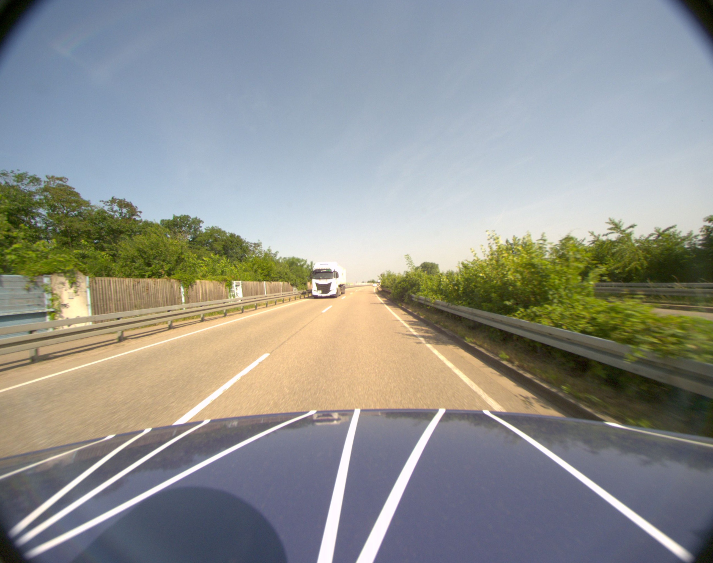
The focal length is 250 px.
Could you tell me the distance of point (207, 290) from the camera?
16.3 metres

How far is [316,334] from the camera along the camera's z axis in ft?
26.7

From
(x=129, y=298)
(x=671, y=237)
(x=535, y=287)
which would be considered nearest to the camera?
(x=535, y=287)

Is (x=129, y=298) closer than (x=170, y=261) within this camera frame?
Yes

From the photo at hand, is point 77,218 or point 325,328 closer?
point 325,328

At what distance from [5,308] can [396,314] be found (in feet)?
43.2

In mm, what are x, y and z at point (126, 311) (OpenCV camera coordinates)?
(-9681, 1142, 10472)

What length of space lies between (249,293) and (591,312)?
888 inches

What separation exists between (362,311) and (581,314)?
10.7 metres

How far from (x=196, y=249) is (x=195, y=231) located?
6452 millimetres

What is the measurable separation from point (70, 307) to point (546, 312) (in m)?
13.7

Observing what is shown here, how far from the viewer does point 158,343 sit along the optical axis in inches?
304

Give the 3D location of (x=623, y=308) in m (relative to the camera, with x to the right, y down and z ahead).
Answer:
(3.18, 0.29, 3.00)

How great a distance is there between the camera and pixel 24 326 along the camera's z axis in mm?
7270

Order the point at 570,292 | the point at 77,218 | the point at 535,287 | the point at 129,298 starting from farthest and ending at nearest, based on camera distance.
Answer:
the point at 77,218, the point at 129,298, the point at 535,287, the point at 570,292

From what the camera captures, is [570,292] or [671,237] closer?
[570,292]

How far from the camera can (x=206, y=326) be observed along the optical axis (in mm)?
10673

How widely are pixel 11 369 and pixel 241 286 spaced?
15.5 meters

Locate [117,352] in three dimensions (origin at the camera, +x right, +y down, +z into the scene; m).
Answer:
(-6.68, 1.88, 6.94)

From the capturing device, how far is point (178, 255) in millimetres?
15330

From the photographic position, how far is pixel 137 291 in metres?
11.1

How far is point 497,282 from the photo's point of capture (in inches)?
206

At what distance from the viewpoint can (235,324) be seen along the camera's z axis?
1108 cm
